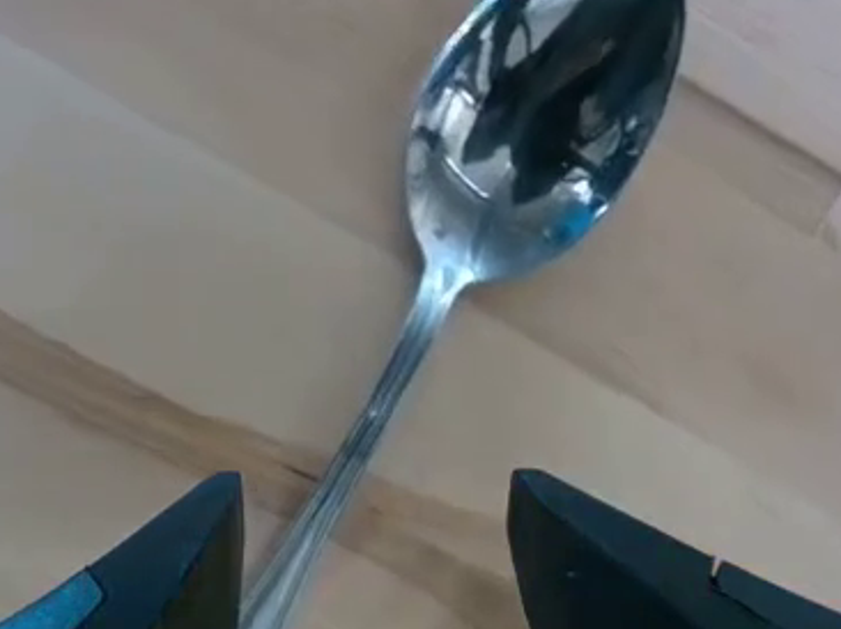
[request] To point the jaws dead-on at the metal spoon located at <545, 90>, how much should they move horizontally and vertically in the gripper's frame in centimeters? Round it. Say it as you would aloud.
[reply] Right three centimetres, up six centimetres.
